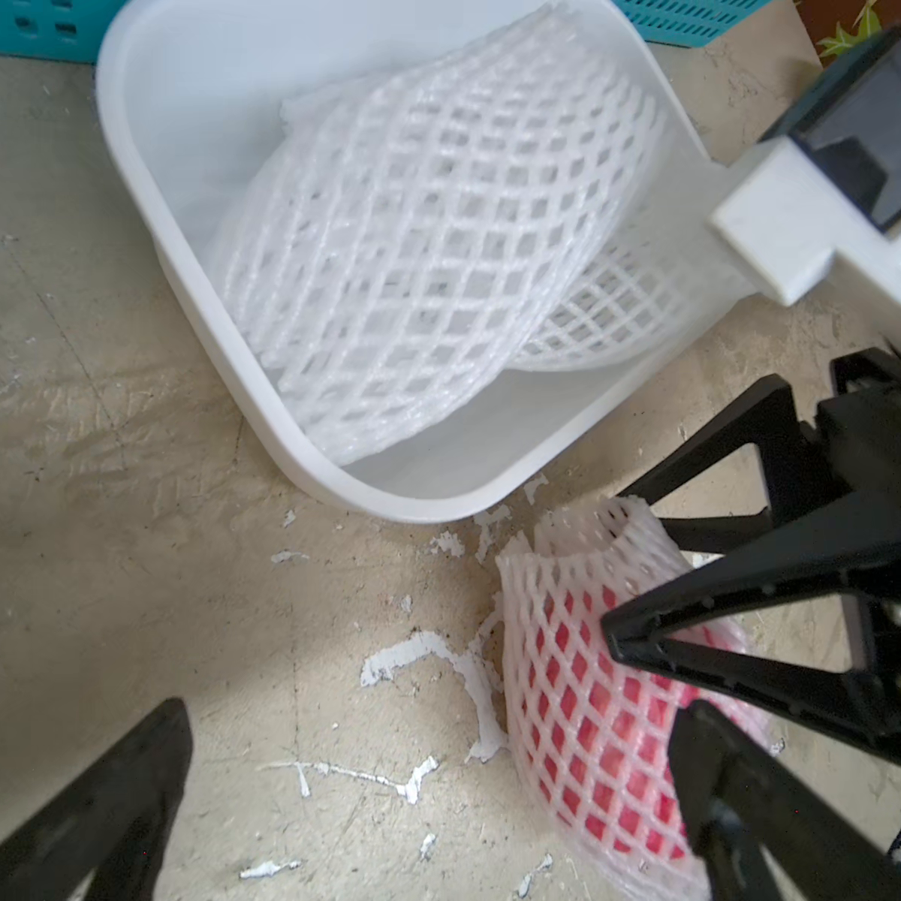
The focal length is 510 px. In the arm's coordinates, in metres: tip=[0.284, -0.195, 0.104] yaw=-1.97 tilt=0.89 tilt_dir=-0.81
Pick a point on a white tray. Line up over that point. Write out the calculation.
White tray: pixel (201, 64)
Going straight down, the gripper lands at: (317, 681)
Gap right in the picture ≈ -0.061 m
Gap up in the picture ≈ 0.166 m
Picture right, in the arm's axes = (cos(yaw), sin(yaw)) = (cos(-1.97), sin(-1.97)) = (-0.389, -0.921)
Picture up, in the arm's axes = (-sin(yaw), cos(yaw)) = (0.921, -0.389)
Move = gap right × picture right + gap up × picture up = -0.061 × (-0.389, -0.921) + 0.166 × (0.921, -0.389) = (0.177, -0.008) m
New position = tip + move = (0.284, -0.195) + (0.177, -0.008) = (0.461, -0.203) m
Length of the move = √(0.177² + (-0.008)²) = 0.177 m
Lined up to begin with (within 0.02 m)? 0.177 ≥ 0.02, so no
